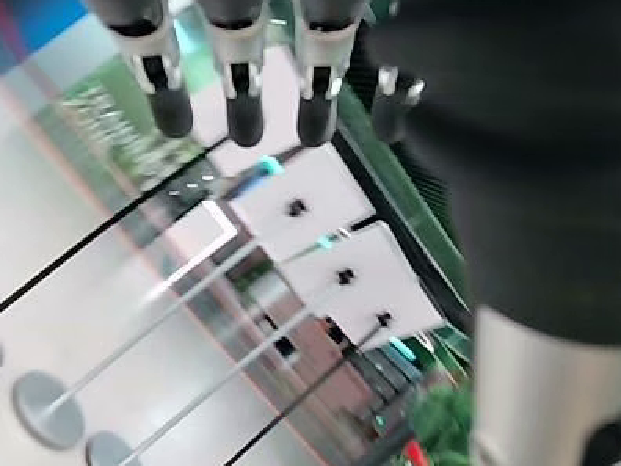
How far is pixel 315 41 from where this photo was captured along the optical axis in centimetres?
16.7

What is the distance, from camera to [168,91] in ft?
0.619

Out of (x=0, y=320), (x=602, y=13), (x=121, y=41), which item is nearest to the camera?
(x=602, y=13)

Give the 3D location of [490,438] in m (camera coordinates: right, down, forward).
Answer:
(0.039, 0.045, 0.105)

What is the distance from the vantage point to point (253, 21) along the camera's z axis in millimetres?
166

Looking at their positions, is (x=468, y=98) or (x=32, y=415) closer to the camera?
(x=468, y=98)

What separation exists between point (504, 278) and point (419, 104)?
0.109 ft

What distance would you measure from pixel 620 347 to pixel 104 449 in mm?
1623

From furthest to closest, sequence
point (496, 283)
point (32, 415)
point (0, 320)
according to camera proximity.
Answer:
point (0, 320) → point (32, 415) → point (496, 283)

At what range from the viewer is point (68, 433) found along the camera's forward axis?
1.343 m

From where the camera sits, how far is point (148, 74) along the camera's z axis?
17.8 centimetres

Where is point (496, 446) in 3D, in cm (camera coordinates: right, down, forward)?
(4.0, 4.6, 10.4)

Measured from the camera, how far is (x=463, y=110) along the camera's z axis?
0.077m

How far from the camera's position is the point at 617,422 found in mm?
90

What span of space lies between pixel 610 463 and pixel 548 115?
0.071 meters

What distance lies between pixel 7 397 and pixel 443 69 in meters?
1.528

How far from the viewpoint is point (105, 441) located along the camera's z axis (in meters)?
1.455

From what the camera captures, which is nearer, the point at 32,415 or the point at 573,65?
the point at 573,65

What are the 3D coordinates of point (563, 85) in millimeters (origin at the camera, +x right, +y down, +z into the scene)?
(33, -19, 67)

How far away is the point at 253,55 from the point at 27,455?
1338 mm

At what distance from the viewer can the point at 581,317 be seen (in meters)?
0.081

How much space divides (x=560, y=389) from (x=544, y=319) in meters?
0.016

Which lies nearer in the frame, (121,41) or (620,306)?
(620,306)
